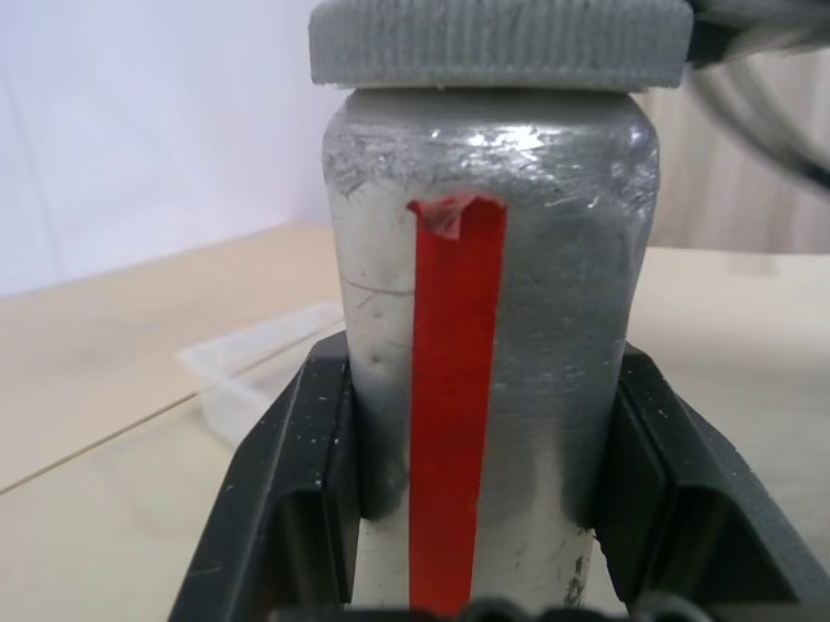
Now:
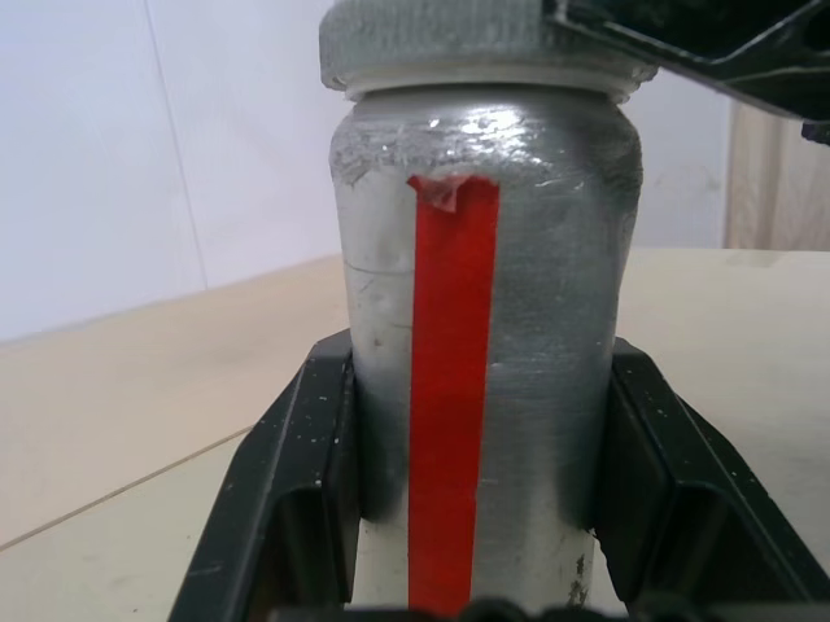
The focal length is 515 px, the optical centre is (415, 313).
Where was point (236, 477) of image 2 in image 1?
on the gripper
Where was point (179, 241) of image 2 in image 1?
[29, 228]
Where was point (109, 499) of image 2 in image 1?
out of view
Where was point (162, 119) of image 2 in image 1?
[2, 88]
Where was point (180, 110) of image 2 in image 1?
[26, 79]
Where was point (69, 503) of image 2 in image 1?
out of view
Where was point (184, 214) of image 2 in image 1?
[35, 198]
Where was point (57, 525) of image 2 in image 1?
out of view
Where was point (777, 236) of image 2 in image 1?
hidden
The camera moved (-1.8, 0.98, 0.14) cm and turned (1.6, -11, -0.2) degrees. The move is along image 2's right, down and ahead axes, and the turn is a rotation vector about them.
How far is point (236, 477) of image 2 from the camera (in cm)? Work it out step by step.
Match in image 1: it moves with the camera, so can't triangulate
Depth ~ 6.1 cm
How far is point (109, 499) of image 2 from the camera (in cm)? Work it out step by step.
Match in image 1: out of view, so can't triangulate
Depth ~ 23.6 cm
